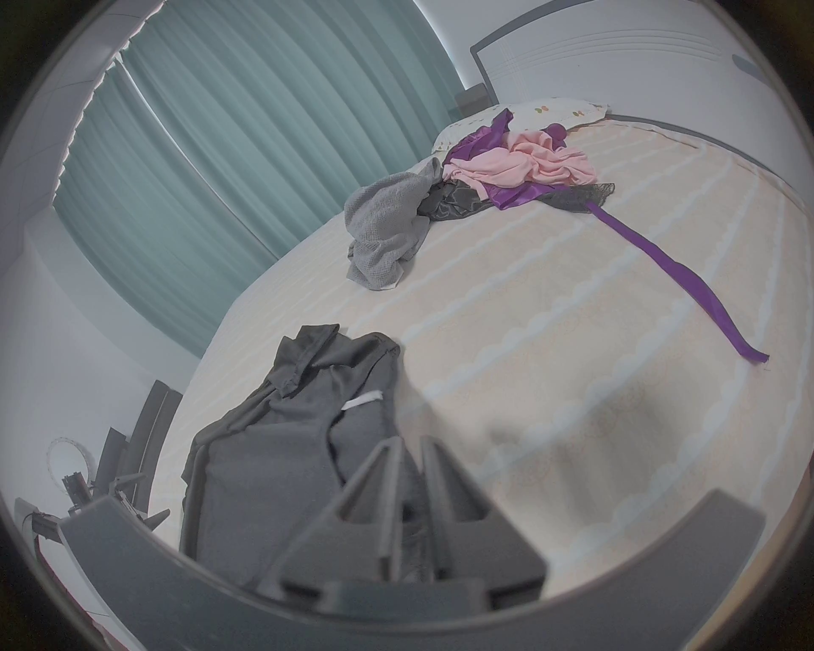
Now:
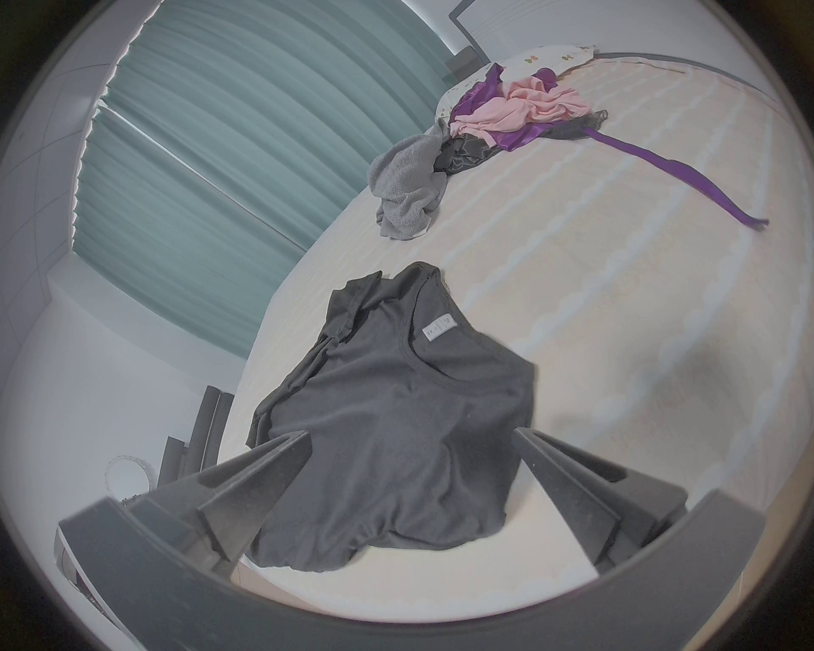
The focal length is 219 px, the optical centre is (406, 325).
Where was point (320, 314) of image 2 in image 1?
[272, 350]
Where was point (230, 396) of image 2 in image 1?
[178, 396]
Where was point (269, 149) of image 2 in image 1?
[261, 147]
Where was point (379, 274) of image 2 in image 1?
[336, 327]
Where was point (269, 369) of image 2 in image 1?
[214, 390]
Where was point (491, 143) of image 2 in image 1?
[483, 195]
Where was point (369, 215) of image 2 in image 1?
[343, 242]
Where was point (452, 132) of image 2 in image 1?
[444, 175]
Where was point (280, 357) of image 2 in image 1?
[227, 382]
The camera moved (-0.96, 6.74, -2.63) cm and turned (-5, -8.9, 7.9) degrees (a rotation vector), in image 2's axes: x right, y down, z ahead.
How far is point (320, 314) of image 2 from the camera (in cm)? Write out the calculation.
Match in image 1: (272, 350)
Lens distortion: too large to triangulate
Depth: about 48.4 cm
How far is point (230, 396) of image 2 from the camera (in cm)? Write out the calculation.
Match in image 1: (178, 396)
Lens distortion: too large to triangulate
Depth: about 190.5 cm
